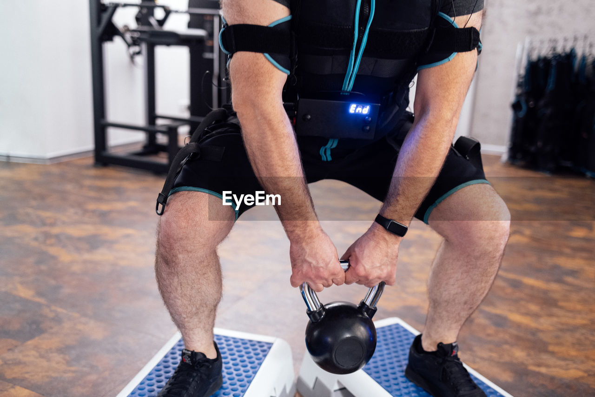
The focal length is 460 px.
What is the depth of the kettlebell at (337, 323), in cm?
96.0
